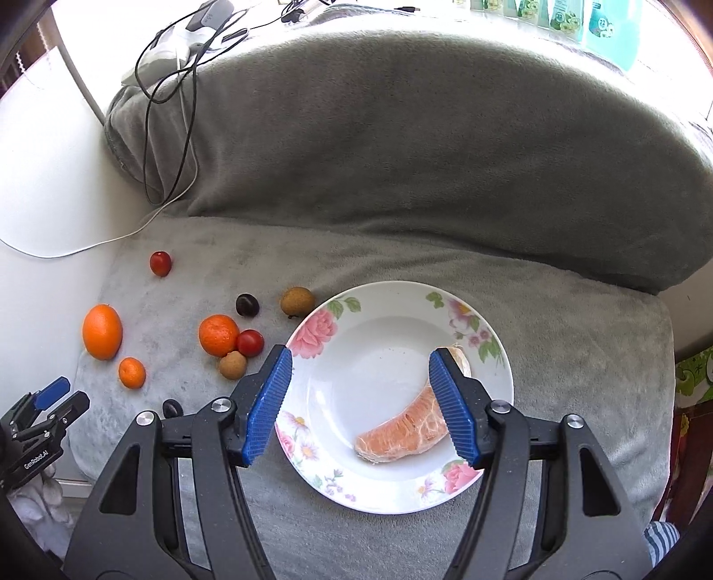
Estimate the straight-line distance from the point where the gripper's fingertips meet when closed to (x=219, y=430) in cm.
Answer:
8.0

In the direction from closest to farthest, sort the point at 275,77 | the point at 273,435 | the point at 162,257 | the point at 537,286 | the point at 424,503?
the point at 424,503, the point at 275,77, the point at 273,435, the point at 537,286, the point at 162,257

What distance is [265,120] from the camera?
0.200m

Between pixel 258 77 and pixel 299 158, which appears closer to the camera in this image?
pixel 258 77

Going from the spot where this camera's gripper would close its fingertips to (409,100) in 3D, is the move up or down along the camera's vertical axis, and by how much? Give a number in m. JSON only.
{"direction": "up", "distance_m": 0.163}

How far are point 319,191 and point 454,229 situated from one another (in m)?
0.147

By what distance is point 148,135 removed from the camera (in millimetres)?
234

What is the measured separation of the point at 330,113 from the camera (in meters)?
0.182

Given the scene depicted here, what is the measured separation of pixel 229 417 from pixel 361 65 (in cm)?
20.3

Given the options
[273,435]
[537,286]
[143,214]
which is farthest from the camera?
[143,214]

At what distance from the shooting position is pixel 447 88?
14.1 cm

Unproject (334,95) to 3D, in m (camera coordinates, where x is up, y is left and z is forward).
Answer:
(0.137, 0.018, 0.167)

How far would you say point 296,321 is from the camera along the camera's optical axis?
9.70 inches

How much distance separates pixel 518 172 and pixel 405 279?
13.8 centimetres

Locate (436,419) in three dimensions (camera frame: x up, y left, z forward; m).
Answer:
(-0.095, -0.054, 0.167)

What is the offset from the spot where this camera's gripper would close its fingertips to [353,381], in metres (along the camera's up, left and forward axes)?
(-0.045, 0.005, 0.083)

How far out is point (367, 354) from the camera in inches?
8.71

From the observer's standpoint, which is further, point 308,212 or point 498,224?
point 308,212

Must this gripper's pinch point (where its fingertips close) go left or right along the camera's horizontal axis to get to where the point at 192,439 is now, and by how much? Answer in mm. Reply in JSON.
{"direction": "left", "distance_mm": 46}

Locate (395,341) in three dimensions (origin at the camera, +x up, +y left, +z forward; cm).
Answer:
(-4.9, -3.1, 22.1)

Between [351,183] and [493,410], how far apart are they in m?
0.235

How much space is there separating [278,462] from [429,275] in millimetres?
216

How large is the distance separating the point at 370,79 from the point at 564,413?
0.309 meters

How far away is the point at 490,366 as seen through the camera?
18.1 centimetres

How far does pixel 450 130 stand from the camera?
0.170 metres

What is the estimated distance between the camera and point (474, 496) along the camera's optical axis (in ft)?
0.505
